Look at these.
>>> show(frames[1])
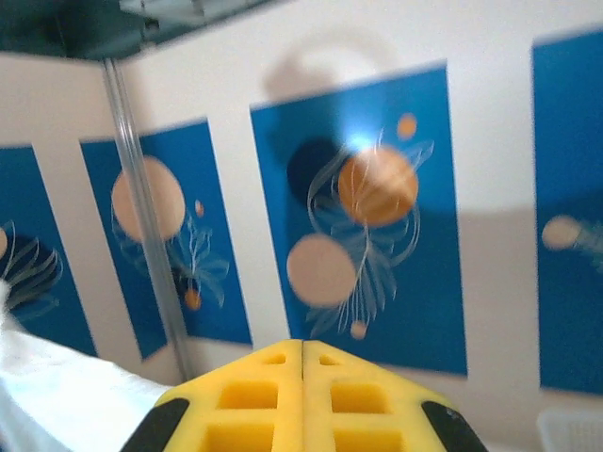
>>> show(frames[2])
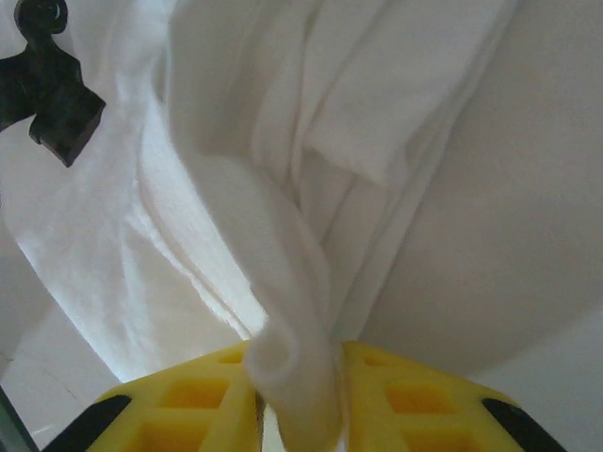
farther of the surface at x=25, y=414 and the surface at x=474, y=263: The surface at x=25, y=414
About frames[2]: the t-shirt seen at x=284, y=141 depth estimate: 12 cm
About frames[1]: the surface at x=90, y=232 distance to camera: 91 cm
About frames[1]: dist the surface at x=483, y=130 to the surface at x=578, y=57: 16 cm
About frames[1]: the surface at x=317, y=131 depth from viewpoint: 77 cm
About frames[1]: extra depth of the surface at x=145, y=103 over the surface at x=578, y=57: 41 cm
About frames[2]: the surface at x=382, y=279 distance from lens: 12 cm
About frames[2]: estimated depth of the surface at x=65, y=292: 18 cm
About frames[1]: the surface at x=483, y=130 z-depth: 63 cm
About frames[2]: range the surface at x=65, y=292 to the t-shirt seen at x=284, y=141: 14 cm
